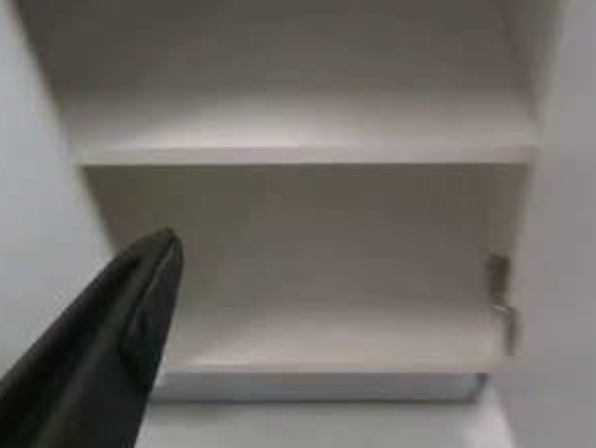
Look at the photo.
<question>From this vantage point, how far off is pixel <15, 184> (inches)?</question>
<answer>About 22.3 inches from the camera.</answer>
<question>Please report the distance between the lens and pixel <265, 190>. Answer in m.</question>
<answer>It's roughly 0.886 meters from the lens.</answer>
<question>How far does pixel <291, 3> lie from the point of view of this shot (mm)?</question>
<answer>Depth: 689 millimeters.</answer>
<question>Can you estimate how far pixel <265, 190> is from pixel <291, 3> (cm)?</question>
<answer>About 26.9 centimeters, straight-line.</answer>
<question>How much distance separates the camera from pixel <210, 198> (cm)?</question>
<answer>Roughly 88.7 centimeters from the viewpoint.</answer>
